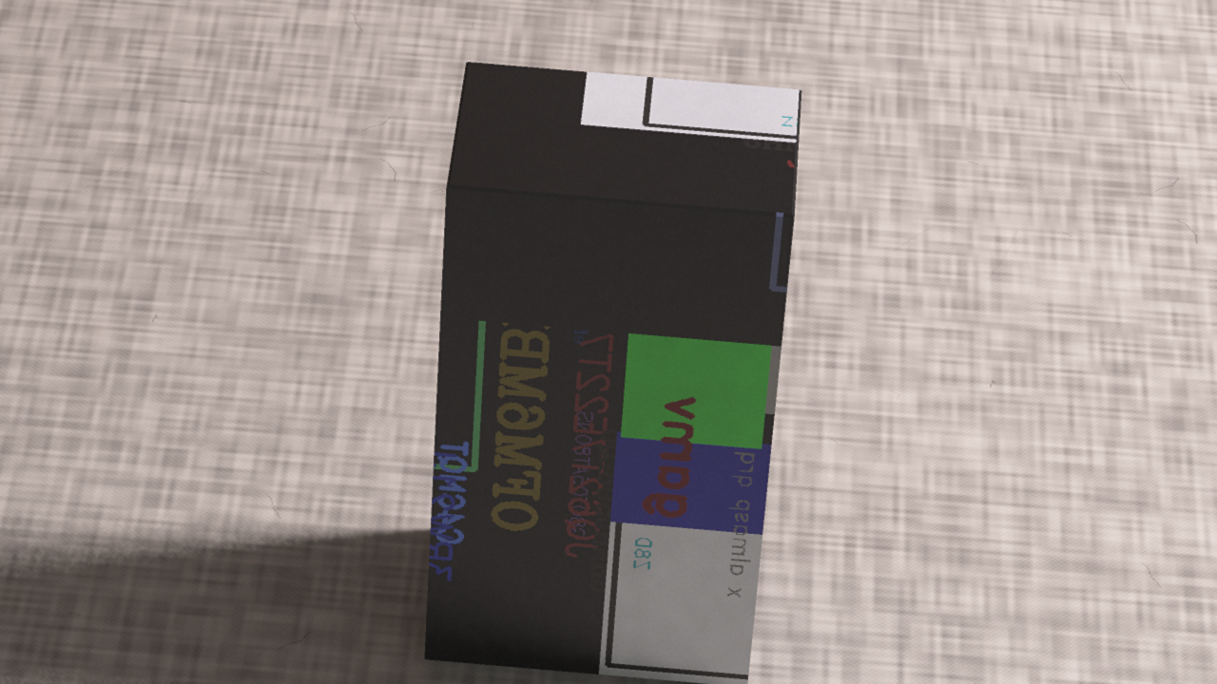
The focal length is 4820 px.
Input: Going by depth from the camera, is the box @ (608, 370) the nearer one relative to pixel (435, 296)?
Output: Yes.
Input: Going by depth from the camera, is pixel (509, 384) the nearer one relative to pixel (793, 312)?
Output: Yes.
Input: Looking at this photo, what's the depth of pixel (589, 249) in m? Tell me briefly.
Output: It's roughly 1.26 metres from the lens.
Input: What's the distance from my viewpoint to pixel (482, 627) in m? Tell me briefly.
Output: That's 1.34 metres.
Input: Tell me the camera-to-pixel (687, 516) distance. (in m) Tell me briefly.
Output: Approximately 1.31 metres.
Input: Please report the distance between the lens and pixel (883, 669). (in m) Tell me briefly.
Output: The camera is 1.36 metres from pixel (883, 669).
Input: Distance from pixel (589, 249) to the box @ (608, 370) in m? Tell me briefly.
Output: About 0.04 metres.
